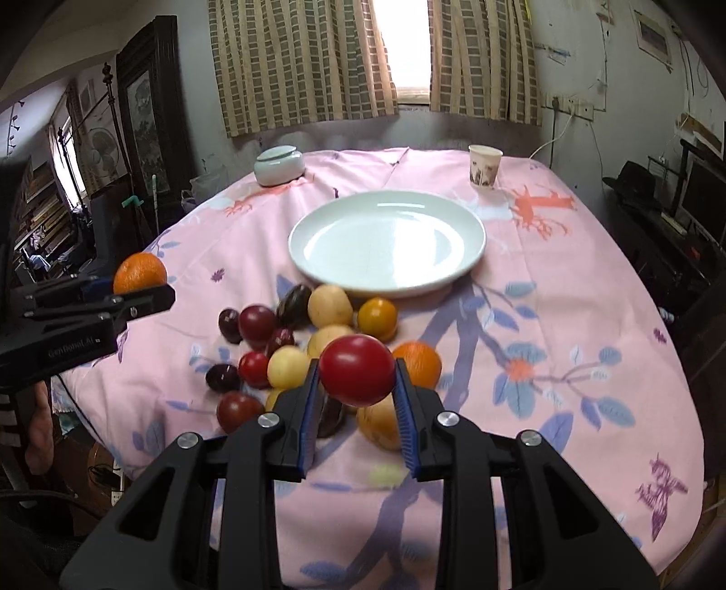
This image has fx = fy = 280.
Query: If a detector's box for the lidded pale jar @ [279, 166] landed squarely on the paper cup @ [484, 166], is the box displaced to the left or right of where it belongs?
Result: right
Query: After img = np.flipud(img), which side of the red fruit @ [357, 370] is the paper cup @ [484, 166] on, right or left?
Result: right
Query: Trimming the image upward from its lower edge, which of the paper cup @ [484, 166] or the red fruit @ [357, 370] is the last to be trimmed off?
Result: the paper cup
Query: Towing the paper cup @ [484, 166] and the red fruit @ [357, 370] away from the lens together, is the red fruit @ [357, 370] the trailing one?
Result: yes
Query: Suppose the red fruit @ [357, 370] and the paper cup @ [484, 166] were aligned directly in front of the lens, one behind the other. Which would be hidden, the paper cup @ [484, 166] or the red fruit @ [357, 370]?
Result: the paper cup
